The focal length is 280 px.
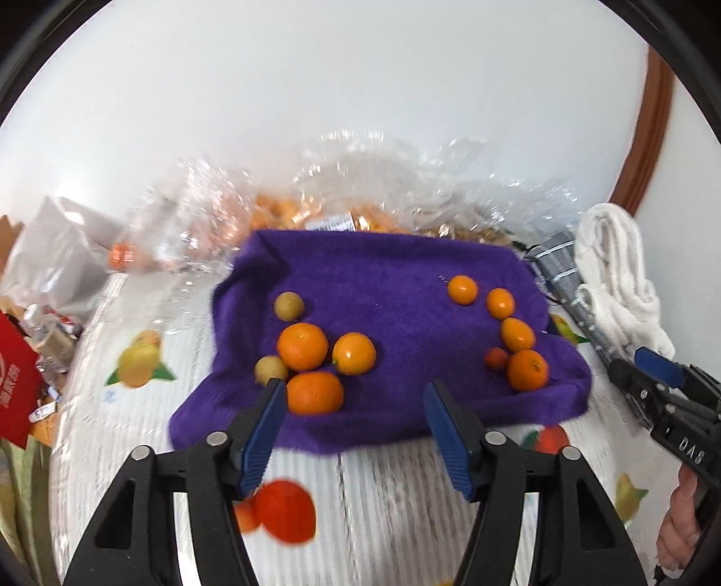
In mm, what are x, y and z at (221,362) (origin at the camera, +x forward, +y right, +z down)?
(183, -98, 36)

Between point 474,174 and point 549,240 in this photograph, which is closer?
point 474,174

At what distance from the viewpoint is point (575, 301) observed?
0.940 ft

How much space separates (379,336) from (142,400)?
0.232 meters

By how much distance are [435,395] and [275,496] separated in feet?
0.476

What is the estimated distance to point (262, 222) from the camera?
294mm

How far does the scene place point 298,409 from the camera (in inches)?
6.86

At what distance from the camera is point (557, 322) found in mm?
300

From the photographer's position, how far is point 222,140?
29.6 centimetres

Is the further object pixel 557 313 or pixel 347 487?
pixel 557 313

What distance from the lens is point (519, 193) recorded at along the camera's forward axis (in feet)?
0.961

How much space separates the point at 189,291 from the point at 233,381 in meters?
0.147

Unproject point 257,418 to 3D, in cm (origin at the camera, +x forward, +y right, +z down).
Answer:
(8.5, -3.3, 3.6)

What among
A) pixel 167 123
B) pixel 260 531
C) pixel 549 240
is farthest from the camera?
pixel 549 240

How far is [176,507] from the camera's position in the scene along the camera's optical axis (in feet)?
0.450

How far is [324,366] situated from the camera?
22.9 cm

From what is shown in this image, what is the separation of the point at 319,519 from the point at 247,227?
285 mm
